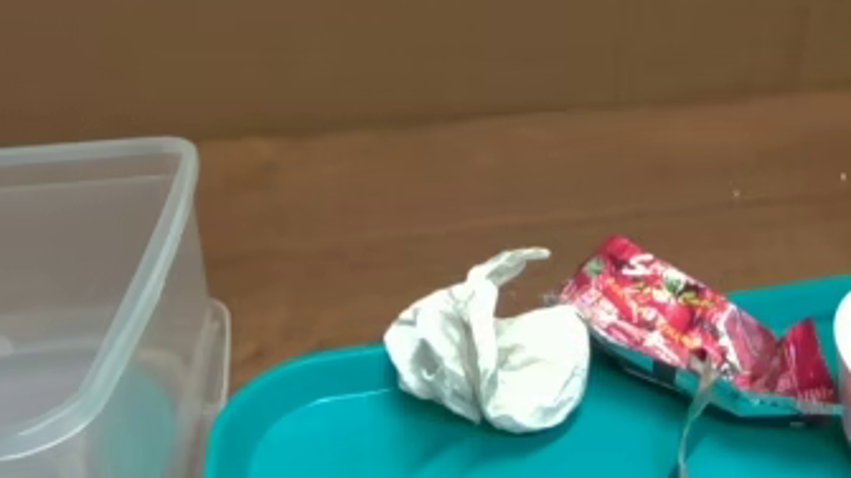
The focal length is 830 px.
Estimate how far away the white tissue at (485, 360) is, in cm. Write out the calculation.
True span ≈ 7.5 cm
Edge pixels: (415, 396), (576, 315)
Span in pixels = √((576 − 415)² + (396 − 315)²) = 180 px
Distance from the camera = focal length × true span / span in pixels = 830 × 7.5 / 180 = 34.6 cm
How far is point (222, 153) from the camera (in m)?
0.587
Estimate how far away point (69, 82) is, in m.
0.576
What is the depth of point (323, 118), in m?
0.612
